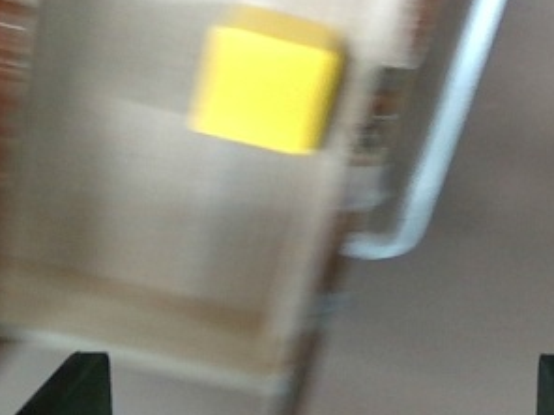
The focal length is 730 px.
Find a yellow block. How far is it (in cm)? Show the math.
Location: (268, 64)
Opposite edges: (202, 63), (333, 95)
Size in pixels = √((333 − 202)² + (95 − 63)²) = 135 px
Actual size ≈ 5.6 cm
Depth = focal length × actual size ÷ size in pixels = 730 × 5.6 ÷ 135 = 30.3 cm
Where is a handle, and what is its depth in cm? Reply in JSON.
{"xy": [485, 2], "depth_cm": 45.8}
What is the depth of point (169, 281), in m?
0.386
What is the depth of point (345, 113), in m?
0.325
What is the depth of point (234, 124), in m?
0.307
